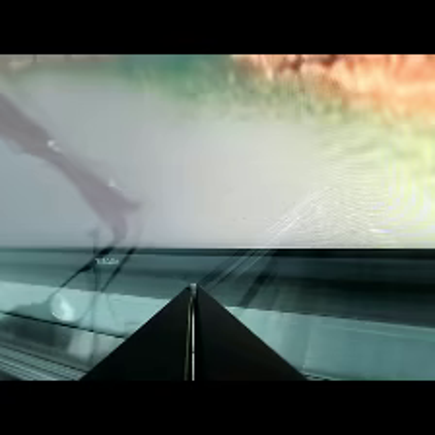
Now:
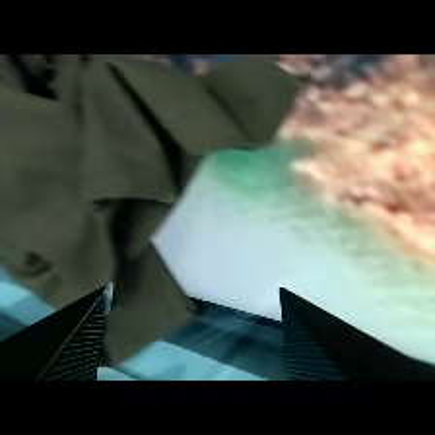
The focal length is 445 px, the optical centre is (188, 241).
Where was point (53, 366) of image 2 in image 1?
on the gripper
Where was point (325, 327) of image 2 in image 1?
on the gripper
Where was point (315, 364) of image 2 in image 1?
on the gripper
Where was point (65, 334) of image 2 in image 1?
on the gripper
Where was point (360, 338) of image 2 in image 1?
on the gripper
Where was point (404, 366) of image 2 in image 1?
on the gripper
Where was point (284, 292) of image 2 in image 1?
on the gripper
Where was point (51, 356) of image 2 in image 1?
on the gripper
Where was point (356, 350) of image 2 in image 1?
on the gripper
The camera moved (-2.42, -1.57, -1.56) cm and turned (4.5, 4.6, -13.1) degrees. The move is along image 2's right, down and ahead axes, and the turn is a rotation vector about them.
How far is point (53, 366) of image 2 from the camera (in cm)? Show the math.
Same point in image 1: it moves with the camera, so can't triangulate
Depth by eye ≈ 14.0 cm
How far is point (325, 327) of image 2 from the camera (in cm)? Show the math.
Same point in image 1: it moves with the camera, so can't triangulate
Depth by eye ≈ 15.7 cm
